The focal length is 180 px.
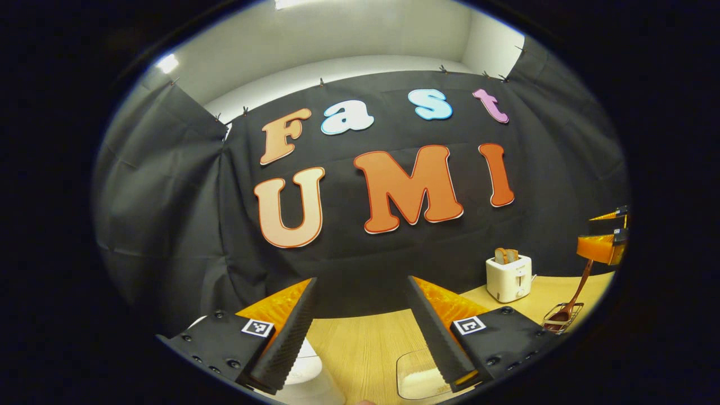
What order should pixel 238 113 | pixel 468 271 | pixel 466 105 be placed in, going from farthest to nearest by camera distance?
pixel 238 113 → pixel 466 105 → pixel 468 271

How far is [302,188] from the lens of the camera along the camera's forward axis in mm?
600

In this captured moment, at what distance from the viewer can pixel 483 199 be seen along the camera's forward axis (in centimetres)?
49.4

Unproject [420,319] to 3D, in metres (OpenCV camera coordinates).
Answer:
(0.042, 0.089, 0.095)

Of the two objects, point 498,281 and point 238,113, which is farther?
point 238,113

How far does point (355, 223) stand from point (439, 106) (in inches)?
25.02

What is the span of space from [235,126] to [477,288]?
1555 millimetres

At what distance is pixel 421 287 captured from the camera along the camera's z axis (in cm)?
12.0

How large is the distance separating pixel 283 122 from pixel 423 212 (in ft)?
2.531

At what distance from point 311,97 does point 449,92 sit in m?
0.684

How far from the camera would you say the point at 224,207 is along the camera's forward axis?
0.688 metres

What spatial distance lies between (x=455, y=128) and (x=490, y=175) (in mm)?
240

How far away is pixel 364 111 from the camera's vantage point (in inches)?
26.07

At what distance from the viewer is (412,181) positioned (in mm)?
539

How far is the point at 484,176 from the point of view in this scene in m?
0.499

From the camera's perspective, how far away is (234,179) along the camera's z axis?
0.758m

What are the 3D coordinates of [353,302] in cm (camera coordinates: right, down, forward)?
(-1.7, 36.9, 51.5)

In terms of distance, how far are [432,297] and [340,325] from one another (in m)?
0.538

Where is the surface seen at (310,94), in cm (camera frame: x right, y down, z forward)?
(-25.5, -66.0, 76.0)

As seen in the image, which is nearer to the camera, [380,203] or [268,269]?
[380,203]

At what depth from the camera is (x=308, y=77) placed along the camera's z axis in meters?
0.857

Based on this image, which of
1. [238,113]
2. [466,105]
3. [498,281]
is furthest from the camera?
[238,113]

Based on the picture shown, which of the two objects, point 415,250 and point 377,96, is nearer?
point 415,250
